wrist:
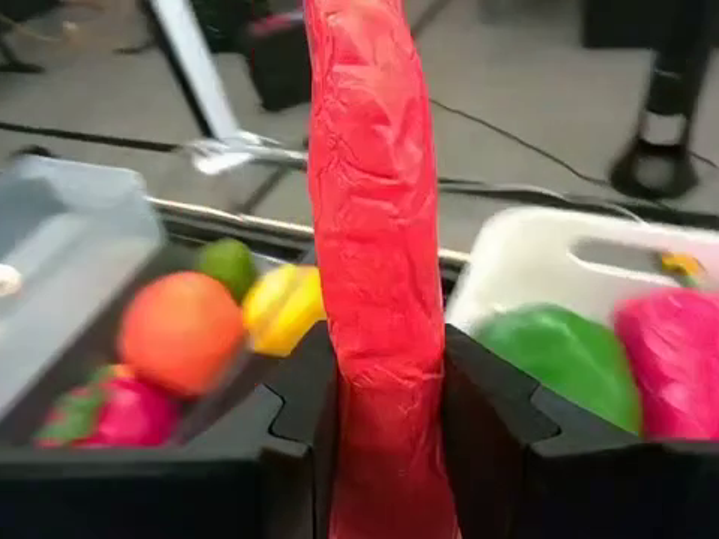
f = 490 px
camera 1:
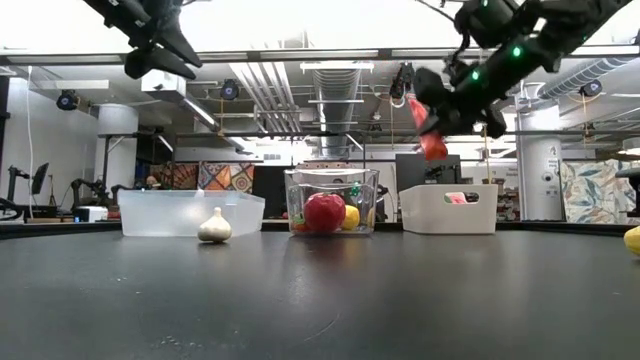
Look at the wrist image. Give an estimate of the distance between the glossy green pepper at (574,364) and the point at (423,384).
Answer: 14.2 centimetres
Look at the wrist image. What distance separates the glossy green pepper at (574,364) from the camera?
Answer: 20.4 centimetres
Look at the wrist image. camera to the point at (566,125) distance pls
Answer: 190.1 centimetres
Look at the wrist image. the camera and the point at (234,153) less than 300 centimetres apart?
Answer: Yep
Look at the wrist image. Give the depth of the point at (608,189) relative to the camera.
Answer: 161.2 centimetres
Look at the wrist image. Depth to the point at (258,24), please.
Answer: 225.6 centimetres
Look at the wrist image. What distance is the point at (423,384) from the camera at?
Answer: 8.7 centimetres
